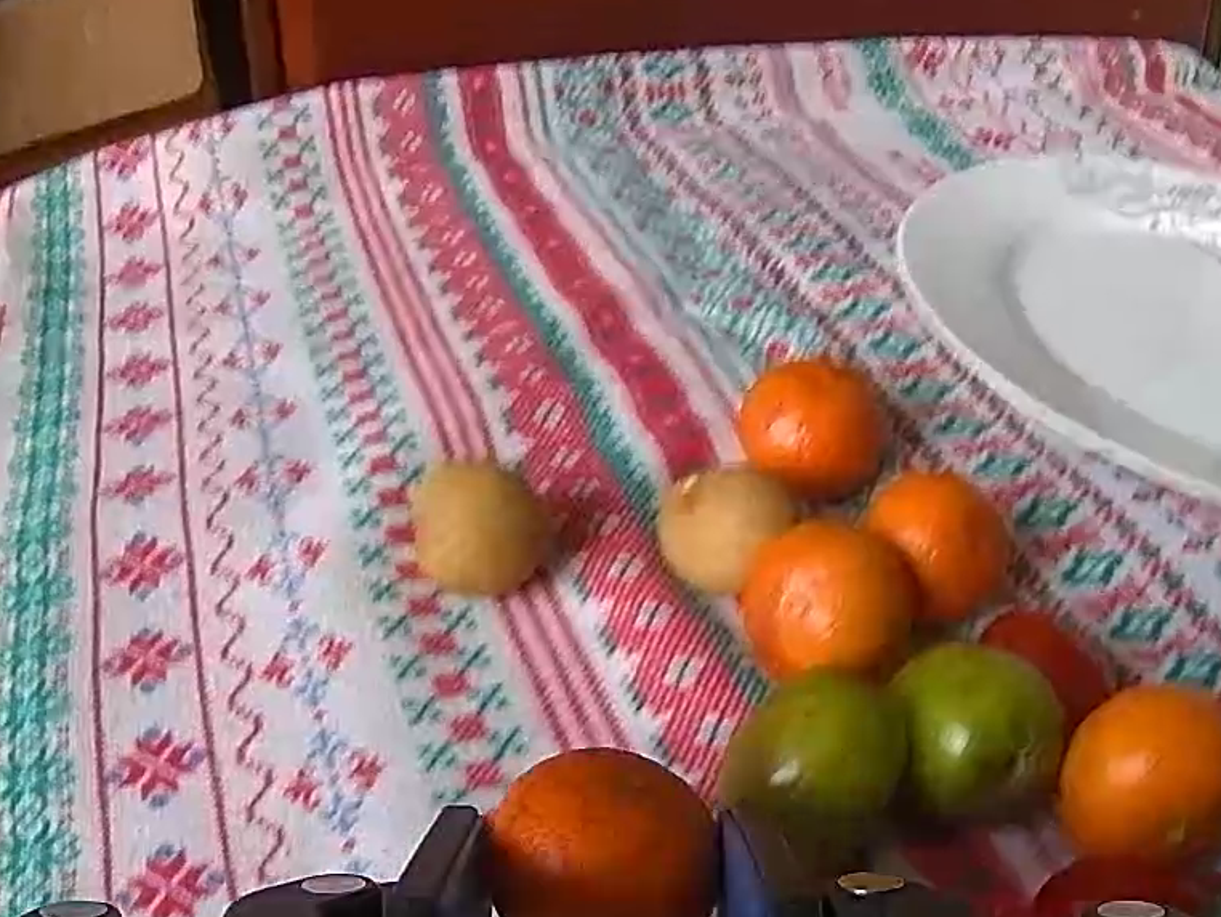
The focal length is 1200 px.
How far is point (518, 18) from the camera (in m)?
0.403
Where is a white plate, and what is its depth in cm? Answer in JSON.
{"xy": [1220, 339], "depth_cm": 31.4}
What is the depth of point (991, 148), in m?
0.421
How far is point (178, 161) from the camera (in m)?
0.371
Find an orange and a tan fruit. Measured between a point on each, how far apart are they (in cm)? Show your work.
Orange: at (596, 845), depth ≈ 13.9 cm
Tan fruit: at (721, 513), depth ≈ 22.9 cm
Difference across the image ≈ 4.7 cm
Depth difference = 22.9 − 13.9 = 9.0 cm
Total distance = √(difference across the image² + depth difference²) = √(4.7² + 9.0²) = 10.2 cm
